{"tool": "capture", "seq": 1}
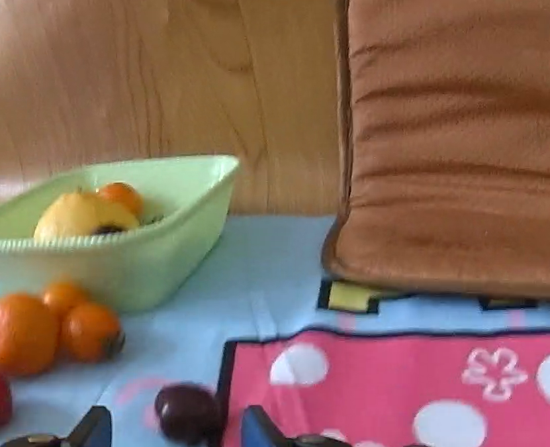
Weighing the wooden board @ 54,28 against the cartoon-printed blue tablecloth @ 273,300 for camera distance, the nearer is the cartoon-printed blue tablecloth.
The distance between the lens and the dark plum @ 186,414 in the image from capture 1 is 6 inches.
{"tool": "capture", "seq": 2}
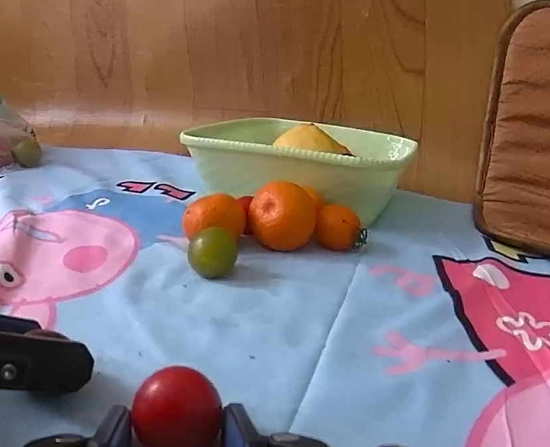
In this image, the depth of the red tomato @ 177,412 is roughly 5 inches.
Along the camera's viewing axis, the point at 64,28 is 23 inches out.
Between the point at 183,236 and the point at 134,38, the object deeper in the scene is the point at 134,38.
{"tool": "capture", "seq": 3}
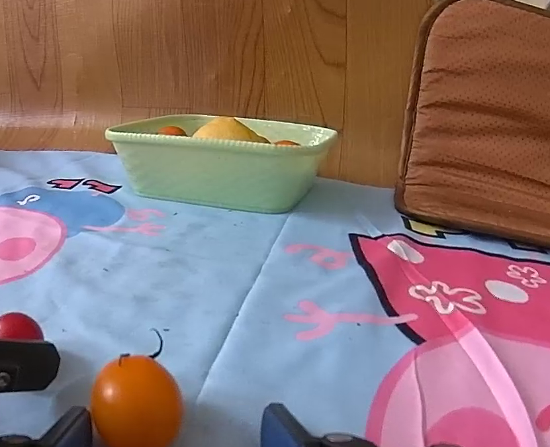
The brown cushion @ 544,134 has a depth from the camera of 18 inches.
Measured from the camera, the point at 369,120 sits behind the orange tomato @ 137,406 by 15 inches.
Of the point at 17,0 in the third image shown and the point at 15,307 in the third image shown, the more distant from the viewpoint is the point at 17,0 in the third image shown.
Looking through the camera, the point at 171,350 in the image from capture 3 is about 8 inches away.
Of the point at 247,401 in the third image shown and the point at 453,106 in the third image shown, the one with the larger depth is the point at 453,106 in the third image shown.
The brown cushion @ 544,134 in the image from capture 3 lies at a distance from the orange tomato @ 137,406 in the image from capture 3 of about 19 inches.
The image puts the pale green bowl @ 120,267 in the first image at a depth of 10 inches.
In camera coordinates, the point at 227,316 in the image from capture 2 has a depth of 9 inches.
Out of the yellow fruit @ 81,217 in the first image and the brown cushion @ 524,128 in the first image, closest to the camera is the yellow fruit.
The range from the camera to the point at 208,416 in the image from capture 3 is 6 inches.
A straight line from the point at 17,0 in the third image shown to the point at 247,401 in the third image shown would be 24 inches long.
